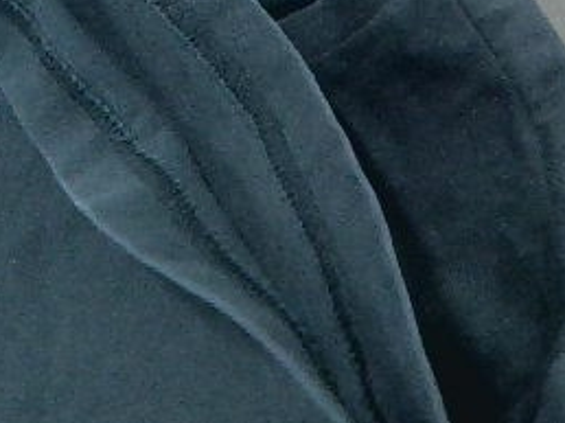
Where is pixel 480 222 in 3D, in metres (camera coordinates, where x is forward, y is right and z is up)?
(0.273, 0.054, -0.003)

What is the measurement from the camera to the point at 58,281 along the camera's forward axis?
0.30 metres

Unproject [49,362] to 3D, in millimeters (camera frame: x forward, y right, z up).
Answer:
(300, -65, -42)

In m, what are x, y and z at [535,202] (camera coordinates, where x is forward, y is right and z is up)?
(0.268, 0.068, 0.002)

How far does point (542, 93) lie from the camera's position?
266 mm

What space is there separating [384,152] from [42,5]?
0.11m

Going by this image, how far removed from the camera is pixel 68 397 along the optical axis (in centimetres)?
29.9

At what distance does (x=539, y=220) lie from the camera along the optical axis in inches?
10.52

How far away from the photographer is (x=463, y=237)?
0.27m

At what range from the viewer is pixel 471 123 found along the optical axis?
0.896 ft

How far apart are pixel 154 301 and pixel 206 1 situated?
8.4 cm

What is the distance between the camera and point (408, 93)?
27.8 centimetres

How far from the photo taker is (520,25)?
267mm

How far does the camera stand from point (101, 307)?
292 millimetres
